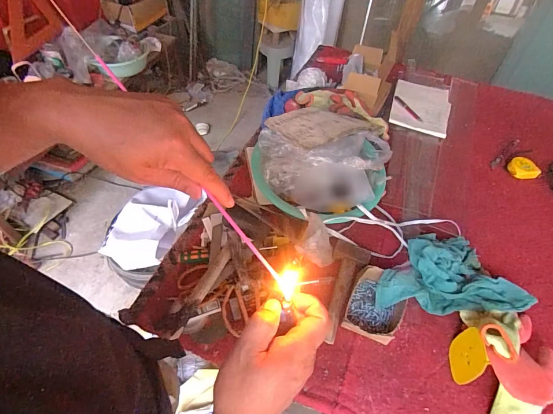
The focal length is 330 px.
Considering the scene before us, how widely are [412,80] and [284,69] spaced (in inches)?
58.33

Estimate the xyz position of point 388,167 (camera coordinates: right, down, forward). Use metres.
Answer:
(0.317, -0.111, 0.922)

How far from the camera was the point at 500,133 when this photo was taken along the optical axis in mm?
1068

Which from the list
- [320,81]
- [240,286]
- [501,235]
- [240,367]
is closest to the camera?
[240,367]

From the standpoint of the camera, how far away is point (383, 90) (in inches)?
42.95

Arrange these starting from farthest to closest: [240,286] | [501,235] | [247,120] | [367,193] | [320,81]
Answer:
[247,120]
[320,81]
[501,235]
[367,193]
[240,286]

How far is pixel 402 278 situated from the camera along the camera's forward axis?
65.8 centimetres

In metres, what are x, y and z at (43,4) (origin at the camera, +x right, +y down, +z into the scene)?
(-1.257, -1.089, 1.754)

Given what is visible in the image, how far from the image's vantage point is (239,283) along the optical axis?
647 mm

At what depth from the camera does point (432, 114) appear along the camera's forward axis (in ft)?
3.503

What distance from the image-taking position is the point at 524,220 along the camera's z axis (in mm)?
859

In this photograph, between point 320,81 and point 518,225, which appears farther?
point 320,81

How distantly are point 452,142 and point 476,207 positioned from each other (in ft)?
0.833

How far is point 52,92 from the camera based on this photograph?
0.293 meters

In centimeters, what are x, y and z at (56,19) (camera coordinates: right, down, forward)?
(-120.8, -102.7, 178.7)

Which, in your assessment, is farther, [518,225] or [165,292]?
[518,225]

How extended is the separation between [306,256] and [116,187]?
160.0 cm

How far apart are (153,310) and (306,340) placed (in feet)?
1.470

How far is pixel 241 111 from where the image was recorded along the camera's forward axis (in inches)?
93.89

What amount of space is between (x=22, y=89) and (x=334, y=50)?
4.242ft

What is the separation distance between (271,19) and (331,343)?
2253 mm

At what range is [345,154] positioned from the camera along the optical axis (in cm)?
76.7
